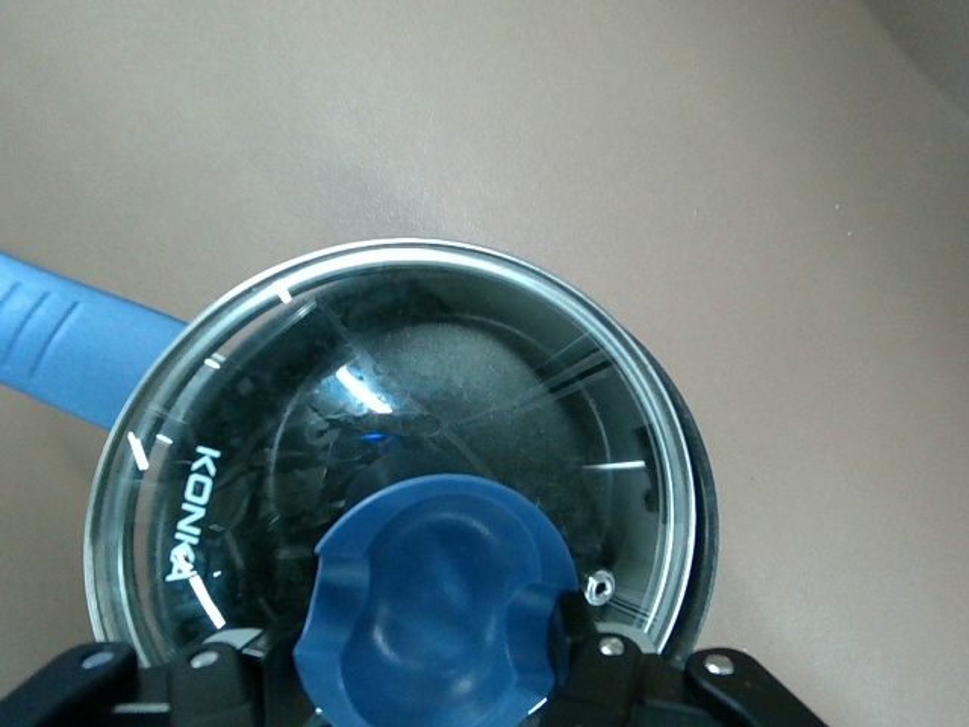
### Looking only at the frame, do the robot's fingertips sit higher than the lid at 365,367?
No.

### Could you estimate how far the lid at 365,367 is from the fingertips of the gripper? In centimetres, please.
7.0 centimeters.

